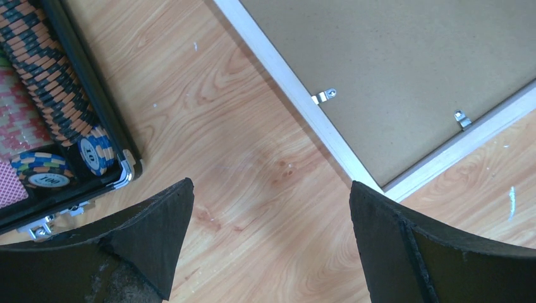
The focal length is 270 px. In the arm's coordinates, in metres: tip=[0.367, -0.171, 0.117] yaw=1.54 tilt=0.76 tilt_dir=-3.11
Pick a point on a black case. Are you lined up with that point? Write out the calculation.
Black case: pixel (45, 202)
Where the gripper would land if lowered straight down: (277, 158)
Error right in the image: about -0.193 m
Error up in the image: about -0.035 m
Image right, in the arm's axes = (cos(yaw), sin(yaw)) = (cos(1.54), sin(1.54)) = (0.031, 1.000)
Image up, in the arm's axes = (-sin(yaw), cos(yaw)) = (-1.000, 0.031)
Move = error right * image right + error up * image up = -0.193 * (0.031, 1.000) + (-0.035) * (-1.000, 0.031) = (0.029, -0.194) m
Goal = tip + move = (0.367, -0.171) + (0.029, -0.194) = (0.396, -0.365) m
Length of the move = sqrt(0.029^2 + (-0.194)^2) = 0.196 m
Lined up (within 0.02 m)? 0.196 >= 0.02, so no
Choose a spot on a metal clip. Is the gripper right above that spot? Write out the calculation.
Metal clip: pixel (328, 94)
Where the gripper would land if lowered straight down: (277, 158)
Error right in the image: about 0.044 m
Error up in the image: about 0.058 m
Image right, in the arm's axes = (cos(yaw), sin(yaw)) = (cos(1.54), sin(1.54)) = (0.031, 1.000)
Image up, in the arm's axes = (-sin(yaw), cos(yaw)) = (-1.000, 0.031)
Move = error right * image right + error up * image up = 0.044 * (0.031, 1.000) + 0.058 * (-1.000, 0.031) = (-0.057, 0.046) m
Goal = tip + move = (0.367, -0.171) + (-0.057, 0.046) = (0.310, -0.125) m
Length of the move = sqrt((-0.057)^2 + 0.046^2) = 0.073 m
Lined up (within 0.02 m)? 0.073 >= 0.02, so no
